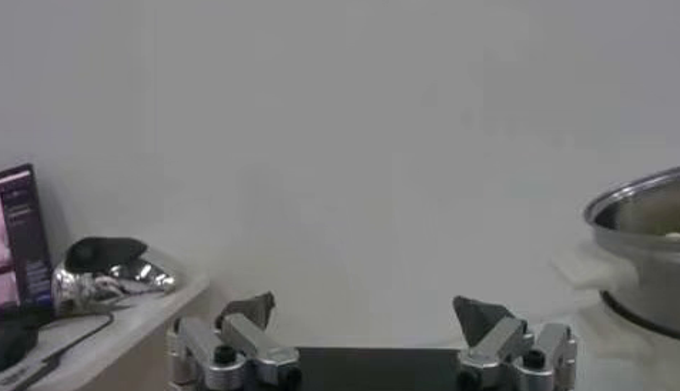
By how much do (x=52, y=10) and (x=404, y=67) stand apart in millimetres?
536

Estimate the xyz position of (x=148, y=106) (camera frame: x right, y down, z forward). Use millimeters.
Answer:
(-285, -133, 703)

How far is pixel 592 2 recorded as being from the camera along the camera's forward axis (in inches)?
24.61

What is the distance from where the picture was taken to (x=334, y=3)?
0.660m

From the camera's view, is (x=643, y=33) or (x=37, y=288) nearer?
(x=643, y=33)

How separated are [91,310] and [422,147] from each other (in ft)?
1.690

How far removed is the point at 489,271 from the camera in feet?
2.208

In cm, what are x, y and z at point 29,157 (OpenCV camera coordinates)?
(-48.4, -5.9, 73.3)

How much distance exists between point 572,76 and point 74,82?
72.4cm

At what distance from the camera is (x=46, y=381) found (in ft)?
1.395

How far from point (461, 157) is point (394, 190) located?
10.5 centimetres

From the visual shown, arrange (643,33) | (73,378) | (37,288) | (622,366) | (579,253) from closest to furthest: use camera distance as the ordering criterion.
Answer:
(579,253)
(73,378)
(622,366)
(643,33)
(37,288)

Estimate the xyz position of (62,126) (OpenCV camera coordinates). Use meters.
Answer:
(-0.426, -0.106, 0.722)

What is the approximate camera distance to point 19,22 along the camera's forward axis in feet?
2.346

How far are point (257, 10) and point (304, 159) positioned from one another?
22.2cm

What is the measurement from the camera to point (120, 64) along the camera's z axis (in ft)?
2.305

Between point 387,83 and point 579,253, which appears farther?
point 387,83

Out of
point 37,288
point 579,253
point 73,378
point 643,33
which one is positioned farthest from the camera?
point 37,288

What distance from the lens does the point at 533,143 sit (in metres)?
0.649

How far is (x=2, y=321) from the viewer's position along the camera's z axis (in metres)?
0.698

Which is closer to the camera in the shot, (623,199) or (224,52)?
(623,199)

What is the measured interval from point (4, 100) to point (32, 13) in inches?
5.49

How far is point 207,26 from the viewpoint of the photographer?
0.682 metres
